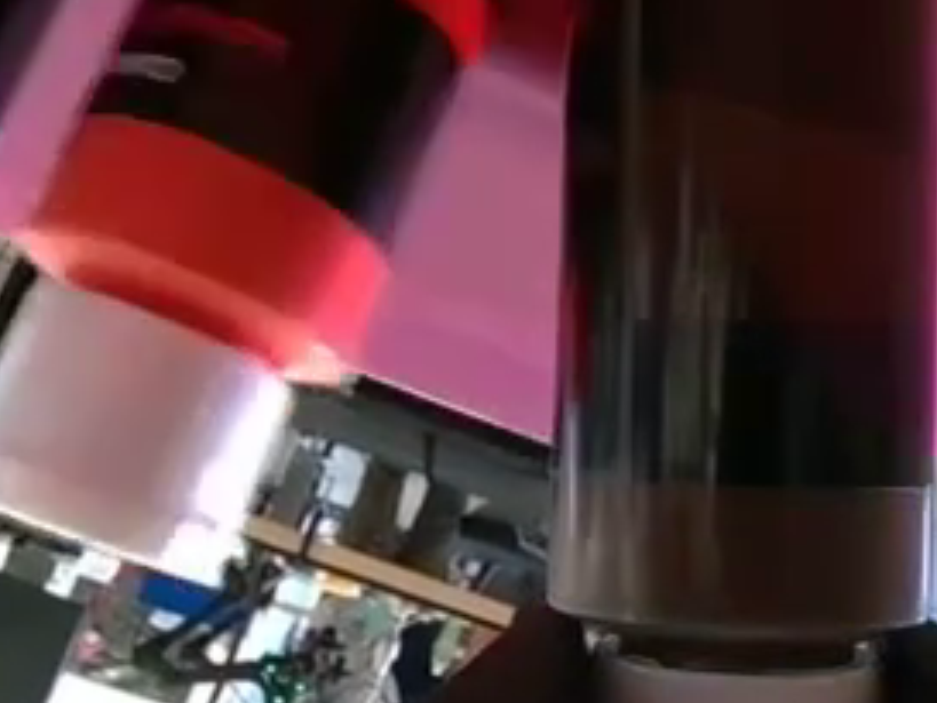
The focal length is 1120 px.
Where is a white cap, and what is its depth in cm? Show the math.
Location: (121, 423)
Edges: (79, 535), (159, 316)
Apparent size = √((159 - 79)² + (535 - 316)²) = 233 px
True size ≈ 2.1 cm
Depth = focal length · true size / apparent size = 1120 · 2.1 / 233 = 10.1 cm
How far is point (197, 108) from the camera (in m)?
0.105
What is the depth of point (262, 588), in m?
2.935
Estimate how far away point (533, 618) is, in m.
0.101
